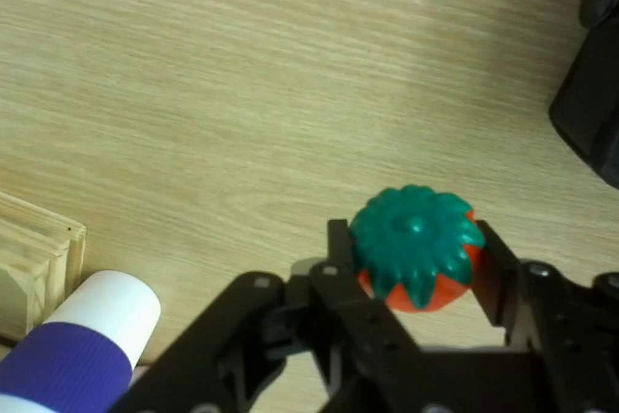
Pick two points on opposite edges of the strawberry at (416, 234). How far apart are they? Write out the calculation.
Actual size ≈ 4.3 cm
Endpoints: (410, 185), (427, 311)
Apparent size = √((427 - 410)² + (311 - 185)²) = 127 px
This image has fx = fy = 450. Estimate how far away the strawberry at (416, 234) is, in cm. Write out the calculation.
Depth = focal length · actual size / apparent size = 450 · 4.3 / 127 = 15.2 cm
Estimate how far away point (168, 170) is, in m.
0.314
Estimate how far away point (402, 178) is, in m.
0.292
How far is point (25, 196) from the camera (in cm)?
34.3
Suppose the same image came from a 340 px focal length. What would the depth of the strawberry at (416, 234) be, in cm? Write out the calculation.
Depth = focal length · actual size / apparent size = 340 · 4.3 / 127 = 11.5 cm
